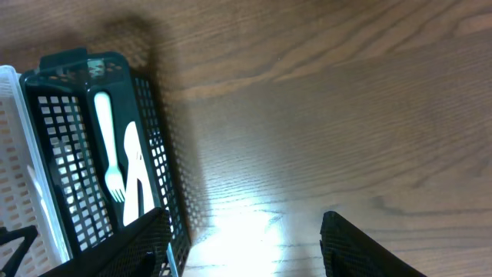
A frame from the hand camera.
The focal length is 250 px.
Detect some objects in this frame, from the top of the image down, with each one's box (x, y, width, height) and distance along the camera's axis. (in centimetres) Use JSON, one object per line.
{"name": "black plastic basket", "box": [20, 48, 170, 228], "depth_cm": 30.5}
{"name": "white plastic basket", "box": [0, 65, 69, 211], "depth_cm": 35.9}
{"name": "white plastic fork", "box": [95, 92, 30, 110], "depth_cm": 34.9}

